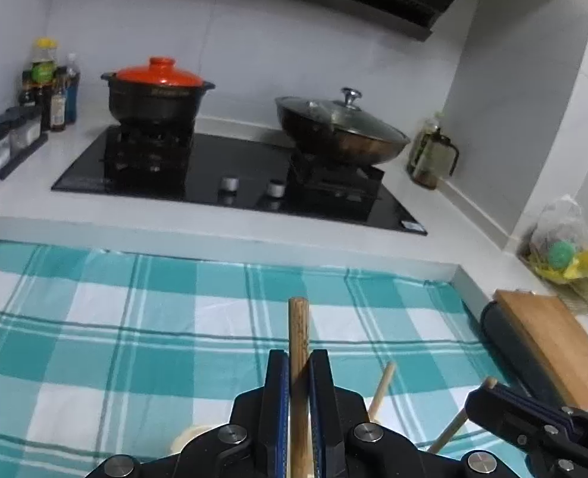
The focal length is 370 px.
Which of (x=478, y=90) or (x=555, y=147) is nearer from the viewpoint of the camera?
(x=555, y=147)

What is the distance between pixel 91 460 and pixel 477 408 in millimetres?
331

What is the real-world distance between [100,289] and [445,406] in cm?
50.5

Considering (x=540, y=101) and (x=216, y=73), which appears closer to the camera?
(x=540, y=101)

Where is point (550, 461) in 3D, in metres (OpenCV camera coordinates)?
(0.089, 0.074, 0.085)

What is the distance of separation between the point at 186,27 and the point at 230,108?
0.28m

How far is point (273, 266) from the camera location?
60.5 centimetres

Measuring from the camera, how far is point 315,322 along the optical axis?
1.714 feet

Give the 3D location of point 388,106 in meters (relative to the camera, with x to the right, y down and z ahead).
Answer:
(0.299, -0.428, 1.099)

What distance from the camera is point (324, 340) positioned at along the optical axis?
1.623ft

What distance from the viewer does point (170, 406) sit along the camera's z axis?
0.35 m

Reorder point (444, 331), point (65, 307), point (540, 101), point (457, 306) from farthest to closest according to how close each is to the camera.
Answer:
point (540, 101) → point (457, 306) → point (444, 331) → point (65, 307)

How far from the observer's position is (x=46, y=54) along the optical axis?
2.335 ft

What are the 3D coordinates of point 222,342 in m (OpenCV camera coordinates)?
(-0.090, 0.130, 0.446)

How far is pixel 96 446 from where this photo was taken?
0.914ft

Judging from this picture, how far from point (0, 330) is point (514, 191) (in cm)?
107.0

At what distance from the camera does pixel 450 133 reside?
3.561 ft

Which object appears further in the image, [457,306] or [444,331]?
[457,306]

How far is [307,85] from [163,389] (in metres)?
0.93

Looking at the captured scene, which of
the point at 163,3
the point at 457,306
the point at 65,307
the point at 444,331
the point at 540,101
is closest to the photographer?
the point at 65,307

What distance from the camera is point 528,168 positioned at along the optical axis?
76.9cm

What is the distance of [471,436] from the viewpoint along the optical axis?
0.39 m

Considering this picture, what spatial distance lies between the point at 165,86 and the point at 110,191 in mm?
229
